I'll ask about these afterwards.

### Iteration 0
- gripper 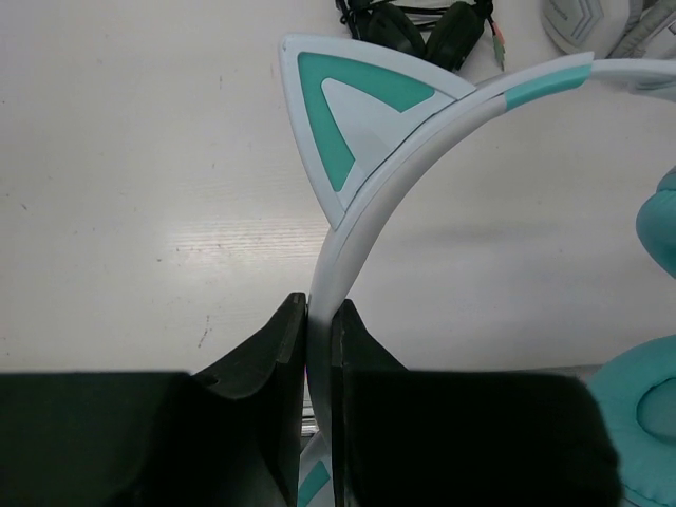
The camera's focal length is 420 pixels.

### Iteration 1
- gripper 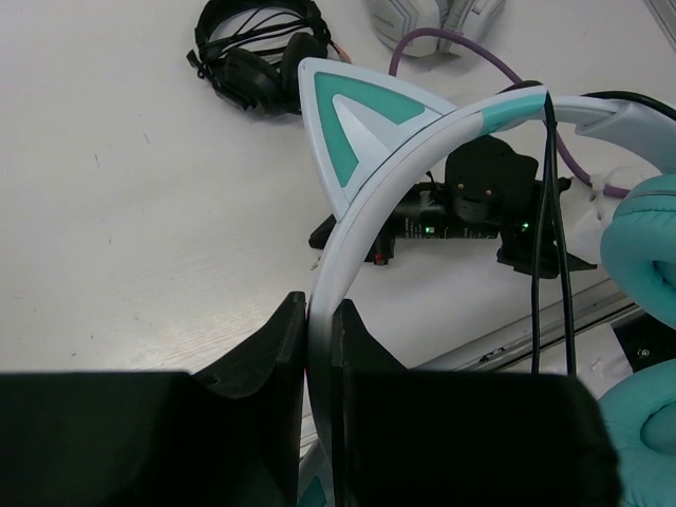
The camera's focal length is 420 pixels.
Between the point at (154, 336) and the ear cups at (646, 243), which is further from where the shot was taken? the point at (154, 336)
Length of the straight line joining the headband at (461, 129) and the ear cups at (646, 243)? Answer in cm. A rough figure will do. about 9 cm
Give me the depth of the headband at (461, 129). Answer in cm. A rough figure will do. about 13 cm
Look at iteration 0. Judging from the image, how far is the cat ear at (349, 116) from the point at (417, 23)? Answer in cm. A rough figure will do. about 43 cm
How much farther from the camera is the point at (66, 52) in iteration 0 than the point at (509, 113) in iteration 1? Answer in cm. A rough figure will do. 38 cm
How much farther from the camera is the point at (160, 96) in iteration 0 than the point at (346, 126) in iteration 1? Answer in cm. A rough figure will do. 37 cm
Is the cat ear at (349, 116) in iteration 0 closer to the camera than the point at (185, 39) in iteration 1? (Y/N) Y
